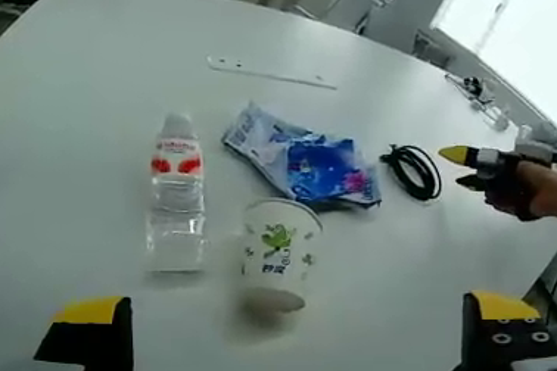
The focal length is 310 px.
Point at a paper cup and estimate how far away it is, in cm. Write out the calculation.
Position in the image: (282, 253)
Edges: (240, 251), (313, 260)
Apparent size = √((313 - 240)² + (260 - 251)²) = 74 px
Physical size ≈ 5.9 cm
Depth = focal length · physical size / apparent size = 310 · 5.9 / 74 = 24.7 cm
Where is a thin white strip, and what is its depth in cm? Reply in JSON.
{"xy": [271, 71], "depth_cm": 61.4}
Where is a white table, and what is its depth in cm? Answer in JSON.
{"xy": [68, 108], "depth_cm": 31.4}
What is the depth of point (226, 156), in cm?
37.0
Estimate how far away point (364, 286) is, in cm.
30.4
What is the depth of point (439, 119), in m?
0.85
